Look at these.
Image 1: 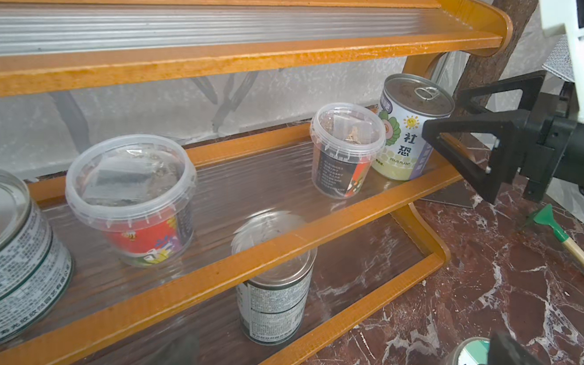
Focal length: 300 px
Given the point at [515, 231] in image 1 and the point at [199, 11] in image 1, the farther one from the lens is the point at [515, 231] in image 1.
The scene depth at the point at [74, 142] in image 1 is 52 centimetres.
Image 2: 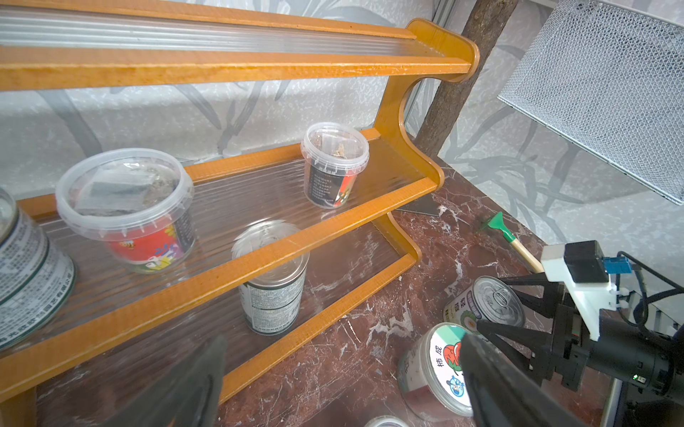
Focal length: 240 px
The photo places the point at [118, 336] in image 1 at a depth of 20 centimetres.
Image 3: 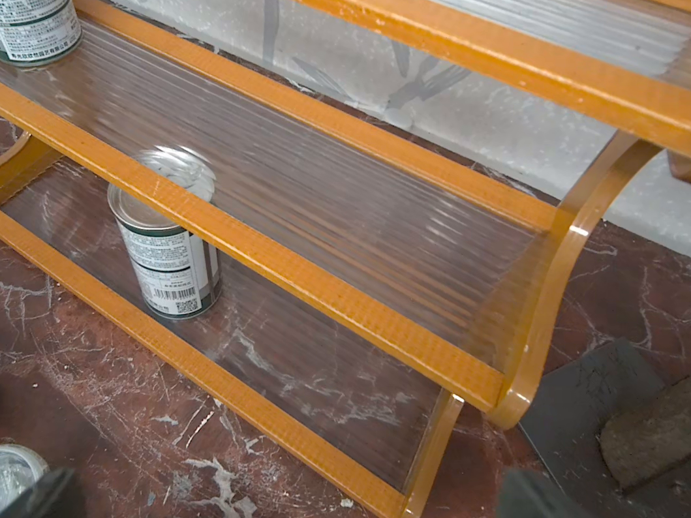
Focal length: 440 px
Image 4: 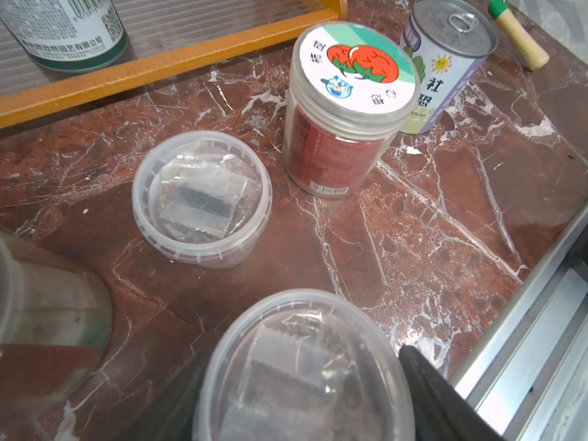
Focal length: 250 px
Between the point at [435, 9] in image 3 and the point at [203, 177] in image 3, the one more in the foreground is the point at [435, 9] in image 3.
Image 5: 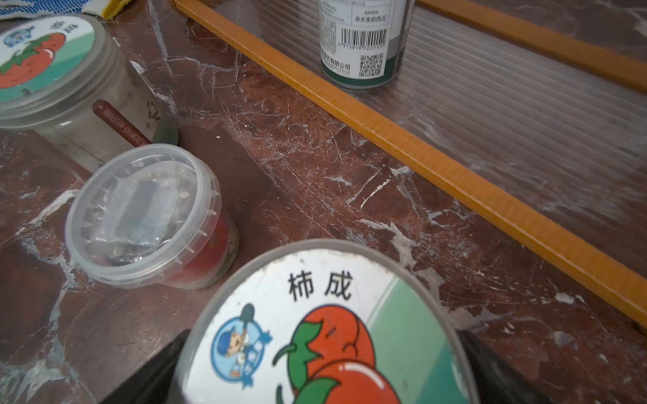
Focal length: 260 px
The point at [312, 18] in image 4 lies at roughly 27 centimetres from the camera.
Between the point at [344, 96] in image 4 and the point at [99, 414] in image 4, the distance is 22 centimetres.
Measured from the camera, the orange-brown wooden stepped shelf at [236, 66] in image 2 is 13 centimetres away.
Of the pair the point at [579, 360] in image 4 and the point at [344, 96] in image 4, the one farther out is the point at [579, 360] in image 4.
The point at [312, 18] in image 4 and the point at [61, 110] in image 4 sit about 24 centimetres from each other.
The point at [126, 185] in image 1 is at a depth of 21 centimetres.
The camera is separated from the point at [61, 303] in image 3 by 38 centimetres.
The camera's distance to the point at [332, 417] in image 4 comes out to 8 centimetres.
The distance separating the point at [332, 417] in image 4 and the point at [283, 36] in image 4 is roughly 29 centimetres.
